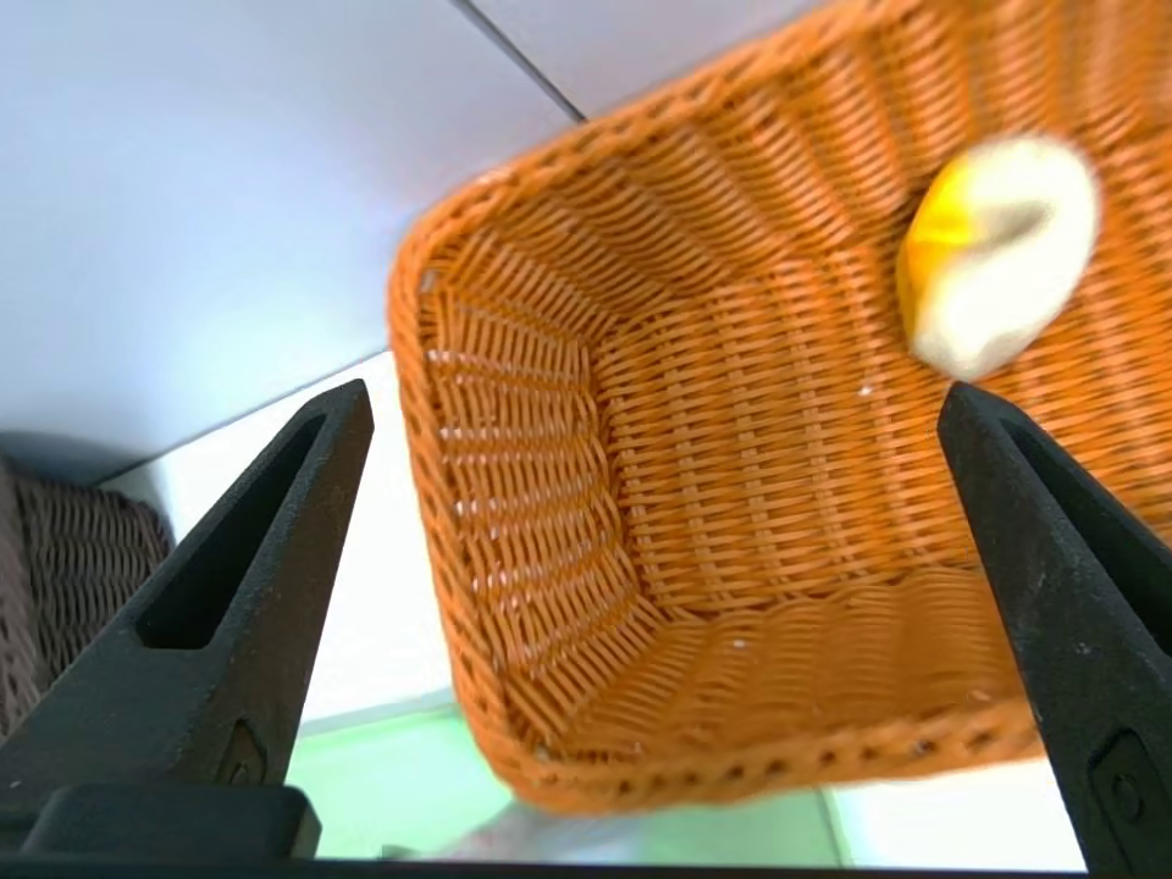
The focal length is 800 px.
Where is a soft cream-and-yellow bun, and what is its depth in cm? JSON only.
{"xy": [1002, 230], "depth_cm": 23.2}
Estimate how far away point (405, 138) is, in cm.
23.7
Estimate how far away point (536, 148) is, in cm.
25.6
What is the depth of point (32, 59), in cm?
17.8
